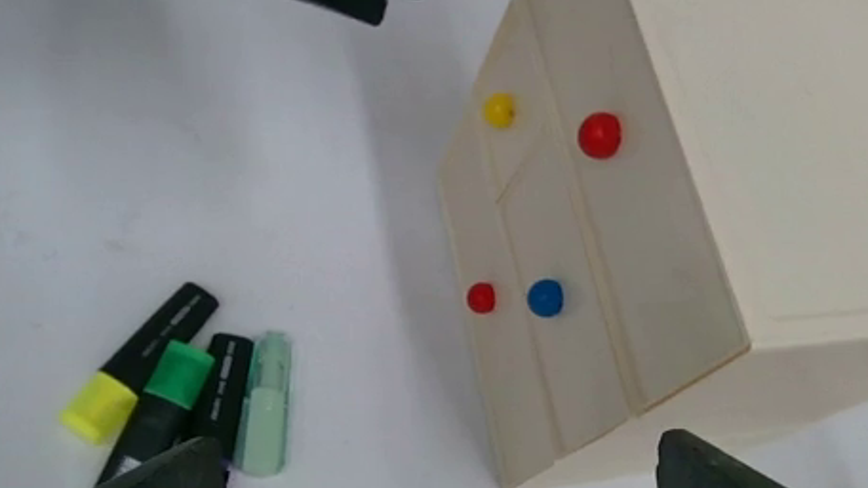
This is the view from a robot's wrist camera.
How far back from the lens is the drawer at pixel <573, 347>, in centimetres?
35.9cm
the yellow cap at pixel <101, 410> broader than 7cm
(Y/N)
N
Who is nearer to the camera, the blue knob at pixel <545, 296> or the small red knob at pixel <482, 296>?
the blue knob
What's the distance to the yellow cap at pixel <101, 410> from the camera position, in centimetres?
39.1cm
